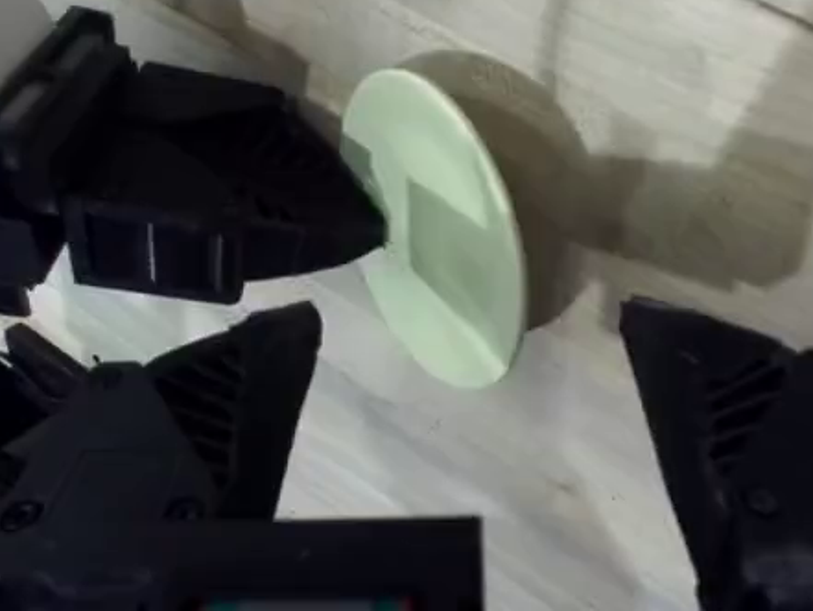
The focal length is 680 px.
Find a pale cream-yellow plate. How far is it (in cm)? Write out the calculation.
Pixel: (447, 270)
Edges: (413, 74), (461, 386)
Size in the image = √((461 - 413)² + (386 - 74)²) = 316 px
Actual size ≈ 11.2 cm
Depth = focal length · actual size / size in the image = 680 · 11.2 / 316 = 24.1 cm
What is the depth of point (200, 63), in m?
0.287
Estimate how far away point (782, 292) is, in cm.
21.5
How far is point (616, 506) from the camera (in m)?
0.293
